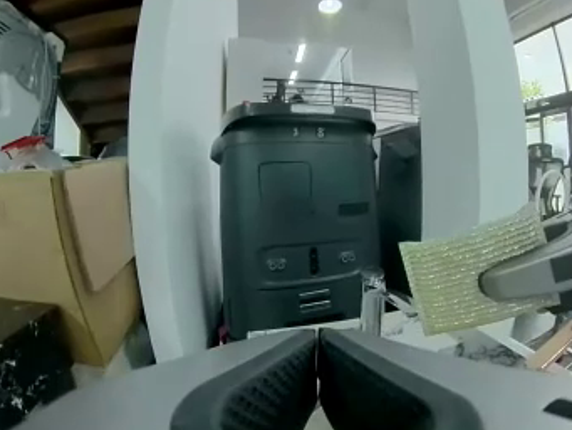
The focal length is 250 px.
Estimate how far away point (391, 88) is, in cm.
531.3
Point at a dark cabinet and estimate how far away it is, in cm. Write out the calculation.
Location: (297, 217)
Edge pixels: (220, 222), (377, 215)
Size in the image = sqrt((377 - 220)^2 + (222 - 215)^2) = 157 px
True size ≈ 54.1 cm
Depth = focal length * true size / size in the image = 250 * 54.1 / 157 = 86.1 cm
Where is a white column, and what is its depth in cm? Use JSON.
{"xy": [187, 116], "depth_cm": 86.1}
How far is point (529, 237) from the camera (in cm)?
17.0
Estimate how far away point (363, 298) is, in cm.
44.0
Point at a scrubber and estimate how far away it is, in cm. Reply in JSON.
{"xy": [472, 274], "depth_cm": 19.1}
